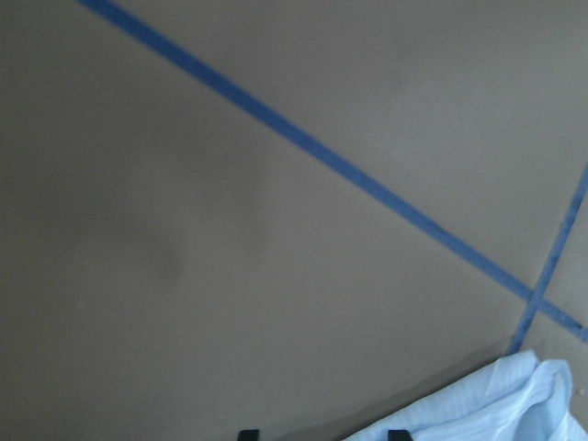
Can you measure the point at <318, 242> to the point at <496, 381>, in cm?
16.4 cm
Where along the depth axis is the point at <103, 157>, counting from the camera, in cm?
20.8 cm
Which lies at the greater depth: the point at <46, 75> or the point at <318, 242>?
The point at <318, 242>
